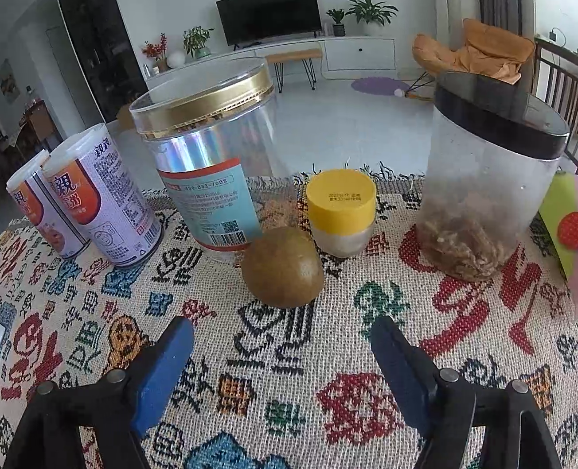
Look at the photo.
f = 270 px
### What is the Euclidean distance between the point at 478,256 and the point at 466,202?
A: 4 centimetres
B: 2 centimetres
A: 4 centimetres

### Work out how much farther the point at 478,256 lies from the camera than the point at 393,381 does.
A: 6 centimetres
B: 12 centimetres
C: 23 centimetres
D: 42 centimetres
A: 6 centimetres

### distance from the point at 306,393 to the point at 393,381?
A: 6 centimetres
B: 18 centimetres
C: 11 centimetres
A: 6 centimetres

### Please tell me the depth of the point at 466,202 as seen from the camera.
A: 14 centimetres
B: 20 centimetres
A: 14 centimetres

### 100 centimetres: is the point at 353,130 farther than that from the camera?
A: No
B: Yes
B: Yes

### is the camera less than 7.7 centimetres away from the point at 283,234
A: Yes
B: No
B: No

### does the point at 306,393 sit further than 19 centimetres away from the lens
A: Yes
B: No
B: No

